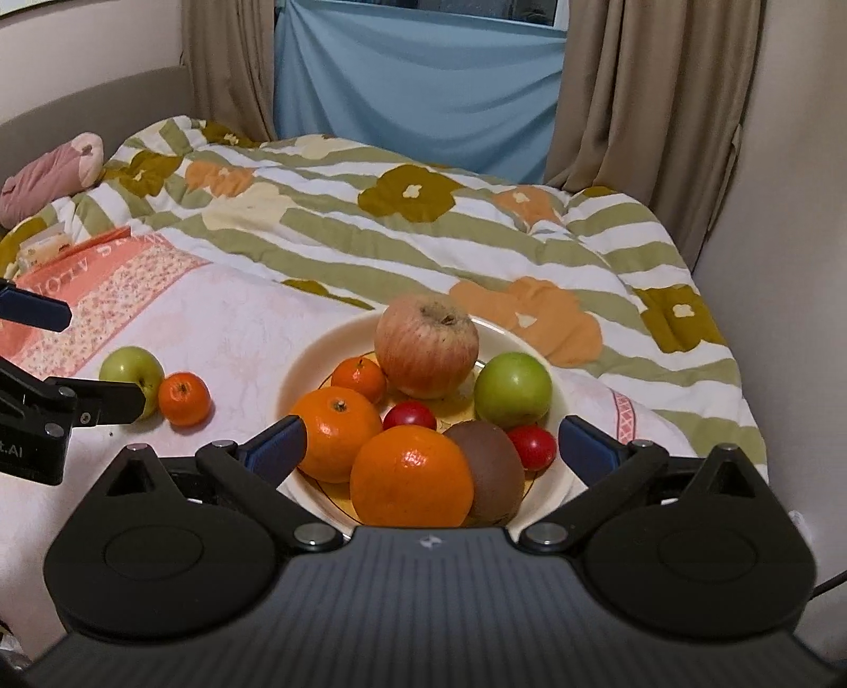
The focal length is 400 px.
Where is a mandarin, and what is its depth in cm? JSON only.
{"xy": [410, 479], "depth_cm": 16.9}
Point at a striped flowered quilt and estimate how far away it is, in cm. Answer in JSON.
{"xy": [583, 275], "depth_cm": 74.0}
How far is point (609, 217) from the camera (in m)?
0.95
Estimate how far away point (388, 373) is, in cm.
25.9
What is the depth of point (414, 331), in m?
0.24
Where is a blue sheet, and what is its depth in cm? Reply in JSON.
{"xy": [463, 91], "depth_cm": 125.1}
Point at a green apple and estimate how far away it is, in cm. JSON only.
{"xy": [513, 390], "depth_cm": 24.2}
